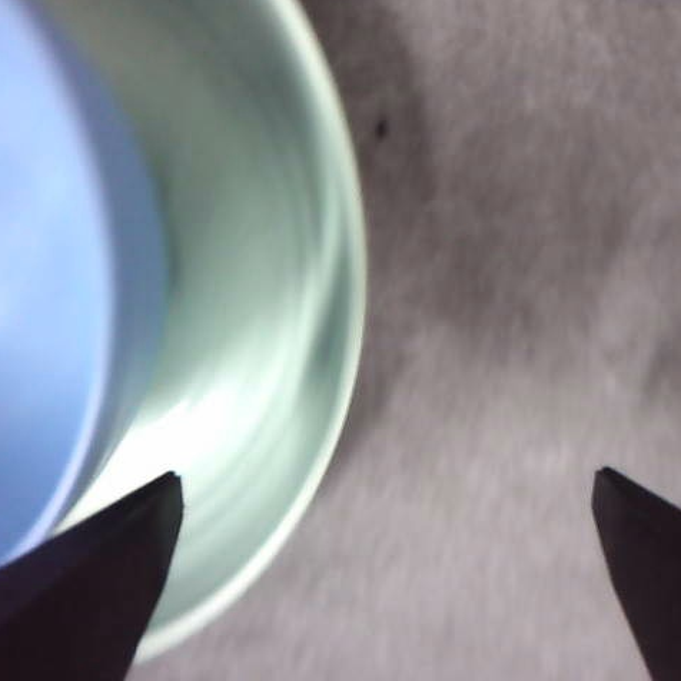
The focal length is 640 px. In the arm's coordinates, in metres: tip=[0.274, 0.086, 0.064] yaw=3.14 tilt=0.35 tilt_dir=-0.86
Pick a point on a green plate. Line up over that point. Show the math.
Green plate: pixel (221, 80)
Where the gripper would land: (423, 440)
Gap right in the image ~ -0.049 m
Gap up in the image ~ 0.085 m
Image right, in the arm's axes = (cos(yaw), sin(yaw)) = (cos(3.14), sin(3.14)) = (-1.000, 0.002)
Image up, in the arm's axes = (-sin(yaw), cos(yaw)) = (-0.002, -1.000)
Move = gap right * image right + gap up * image up = -0.049 * (-1.000, 0.002) + 0.085 * (-0.002, -1.000) = (0.049, -0.085) m
Target = tip + move = (0.274, 0.086) + (0.049, -0.085) = (0.323, 0.001) m
Distance to move = sqrt(0.049**2 + (-0.085)**2) = 0.098 m
Lined up before moving (within 0.02 m)? 0.098 >= 0.02, so no
